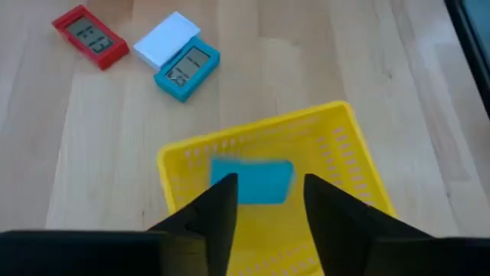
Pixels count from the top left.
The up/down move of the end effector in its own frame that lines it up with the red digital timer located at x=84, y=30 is 7.5 cm up.
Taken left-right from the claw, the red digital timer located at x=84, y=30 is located 17.1 cm to the left.
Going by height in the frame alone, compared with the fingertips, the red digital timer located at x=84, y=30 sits higher.
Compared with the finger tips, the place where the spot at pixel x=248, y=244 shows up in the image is lower.
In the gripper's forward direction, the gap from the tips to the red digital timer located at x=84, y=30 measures 16.7 cm.
